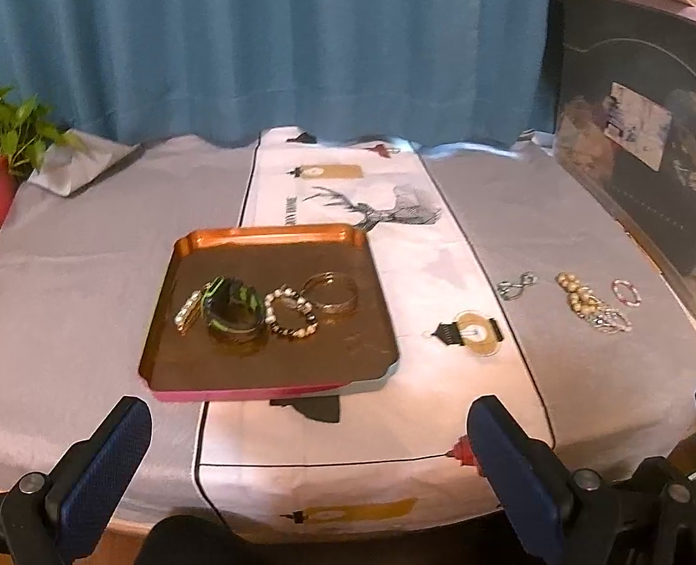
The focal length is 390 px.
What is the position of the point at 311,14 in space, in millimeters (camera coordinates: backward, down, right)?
(-582, -491, -54)

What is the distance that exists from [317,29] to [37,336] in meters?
0.67

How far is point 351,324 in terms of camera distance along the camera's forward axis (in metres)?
0.41

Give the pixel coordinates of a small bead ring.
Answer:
(626, 293)

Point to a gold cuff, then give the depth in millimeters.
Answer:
[332,292], 445 millimeters

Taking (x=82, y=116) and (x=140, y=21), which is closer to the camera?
(x=140, y=21)

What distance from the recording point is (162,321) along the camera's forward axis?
1.283 ft

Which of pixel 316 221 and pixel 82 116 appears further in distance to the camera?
pixel 82 116

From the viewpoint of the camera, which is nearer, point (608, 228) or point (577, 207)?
point (608, 228)

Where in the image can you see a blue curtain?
(250, 0)

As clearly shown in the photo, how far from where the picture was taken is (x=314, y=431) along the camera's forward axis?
313mm

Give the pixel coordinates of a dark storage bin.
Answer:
(688, 188)

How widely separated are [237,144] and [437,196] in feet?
1.37

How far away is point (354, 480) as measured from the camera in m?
0.28

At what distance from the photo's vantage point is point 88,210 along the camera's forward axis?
57.5 centimetres

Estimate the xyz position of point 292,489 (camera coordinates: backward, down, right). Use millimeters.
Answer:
(-281, 169, -42)

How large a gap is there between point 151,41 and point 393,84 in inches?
19.23

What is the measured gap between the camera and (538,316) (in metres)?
0.43

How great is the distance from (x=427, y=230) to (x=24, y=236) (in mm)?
698

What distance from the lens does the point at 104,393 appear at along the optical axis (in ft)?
1.04

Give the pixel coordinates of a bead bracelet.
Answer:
[290, 314]

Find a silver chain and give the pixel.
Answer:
(516, 287)

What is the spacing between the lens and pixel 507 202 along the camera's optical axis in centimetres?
63.0
